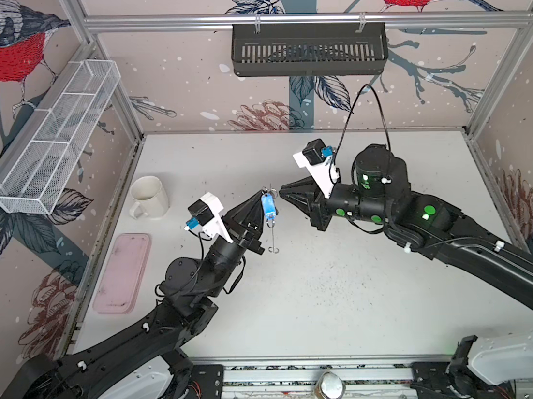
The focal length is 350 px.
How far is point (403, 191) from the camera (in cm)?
51.9
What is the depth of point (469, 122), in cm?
125.1
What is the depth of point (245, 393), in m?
0.738
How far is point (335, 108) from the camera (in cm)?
124.5
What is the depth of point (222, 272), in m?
0.620
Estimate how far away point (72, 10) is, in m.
0.922
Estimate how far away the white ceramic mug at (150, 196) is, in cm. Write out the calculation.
Actual size ≈ 12.2 cm
Endpoints: (150, 175), (150, 218)
Size in pixels = 218 − 175 = 43 px
Distance = focal length × actual size / size in pixels = 350 × 12.2 / 43 = 99.3 cm
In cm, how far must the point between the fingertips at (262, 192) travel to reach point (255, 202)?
2.7
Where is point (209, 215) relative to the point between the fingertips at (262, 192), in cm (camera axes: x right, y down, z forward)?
-8.2, 3.2, -8.3
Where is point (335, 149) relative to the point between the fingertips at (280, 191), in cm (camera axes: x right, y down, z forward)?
8.8, -7.4, -10.0
